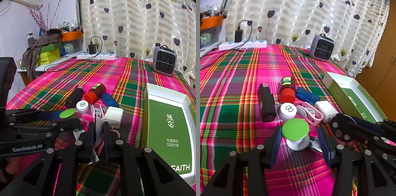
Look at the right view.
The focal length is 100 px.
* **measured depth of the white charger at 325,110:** 7 inches
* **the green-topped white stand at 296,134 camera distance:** 4 inches
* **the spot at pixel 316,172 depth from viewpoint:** 4 inches
